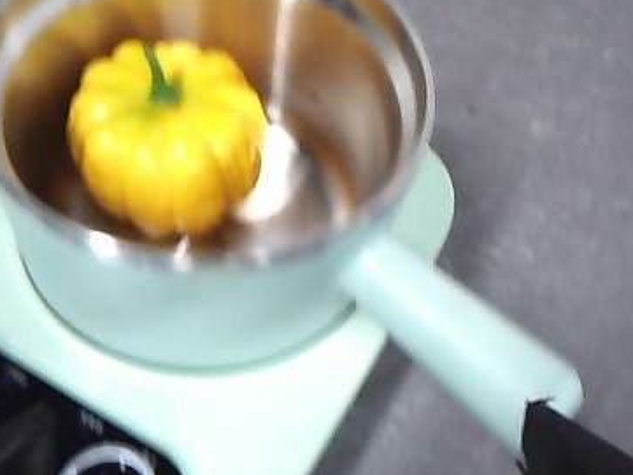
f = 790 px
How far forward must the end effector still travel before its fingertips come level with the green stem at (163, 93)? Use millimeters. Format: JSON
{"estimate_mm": 200}

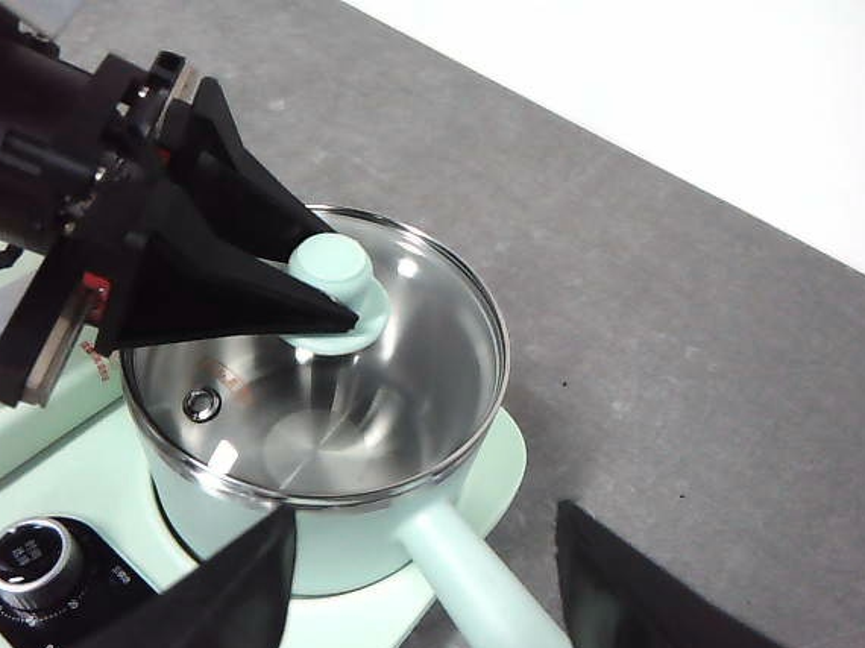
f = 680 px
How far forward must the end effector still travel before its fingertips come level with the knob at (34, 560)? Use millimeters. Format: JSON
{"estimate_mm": 127}

